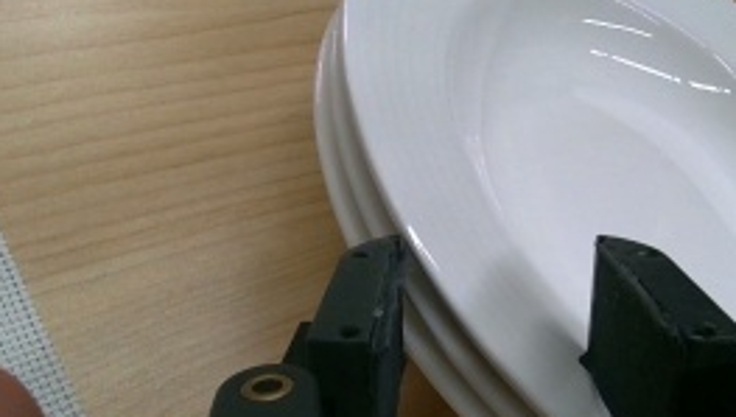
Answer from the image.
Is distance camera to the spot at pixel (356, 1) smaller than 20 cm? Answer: Yes.
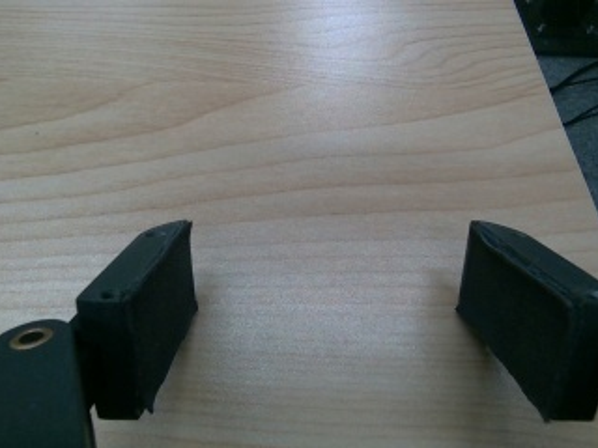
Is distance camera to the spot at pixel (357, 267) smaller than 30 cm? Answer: Yes.
